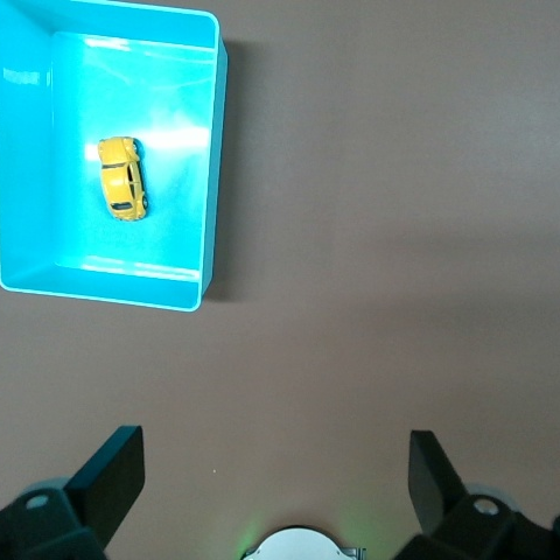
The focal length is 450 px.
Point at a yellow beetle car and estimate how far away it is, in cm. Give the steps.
Position in the image: (119, 152)
Opposite edges: (114, 137), (129, 219)
Apparent span = √((129 - 114)² + (219 - 137)²) = 83 px
Real span ≈ 10.3 cm
Depth = focal length × real span / apparent span = 450 × 10.3 / 83 = 55.8 cm
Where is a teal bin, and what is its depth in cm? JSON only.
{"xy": [85, 72], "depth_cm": 56.6}
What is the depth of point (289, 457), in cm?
68.3
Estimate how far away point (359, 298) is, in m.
0.62
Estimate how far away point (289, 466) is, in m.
0.69
